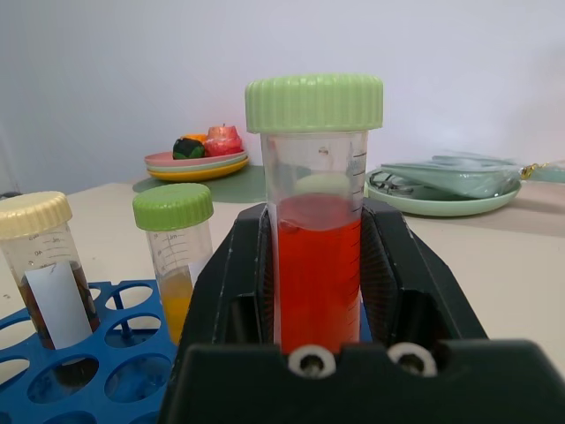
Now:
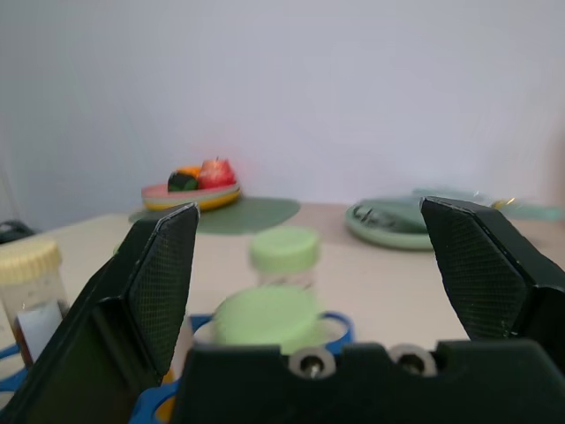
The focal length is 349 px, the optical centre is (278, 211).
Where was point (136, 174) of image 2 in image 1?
[138, 142]
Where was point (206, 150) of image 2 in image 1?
[211, 116]
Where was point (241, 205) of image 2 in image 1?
[250, 173]
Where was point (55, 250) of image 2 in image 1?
[64, 202]
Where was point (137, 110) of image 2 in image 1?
[138, 74]
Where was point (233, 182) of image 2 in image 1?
[241, 150]
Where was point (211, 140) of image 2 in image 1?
[217, 106]
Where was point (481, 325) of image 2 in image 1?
on the gripper
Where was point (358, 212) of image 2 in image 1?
[375, 179]
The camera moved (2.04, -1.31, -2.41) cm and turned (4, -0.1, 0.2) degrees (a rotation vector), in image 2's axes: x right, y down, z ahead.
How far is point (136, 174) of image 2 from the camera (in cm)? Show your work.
Match in image 1: (138, 142)
Lens distortion: small
Without the rotation = (138, 142) rotated by (-4, 0.1, -0.2) degrees = (140, 168)
Shift in y = 168 - 174 = -6 px, too small to triangulate
Depth by eye ≈ 91.3 cm
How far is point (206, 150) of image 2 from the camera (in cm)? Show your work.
Match in image 1: (211, 116)
Lens distortion: small
Without the rotation = (211, 116) rotated by (-4, 0.1, -0.2) degrees = (212, 142)
Shift in y = 142 - 150 = -8 px, too small to triangulate
Depth by eye ≈ 79.2 cm
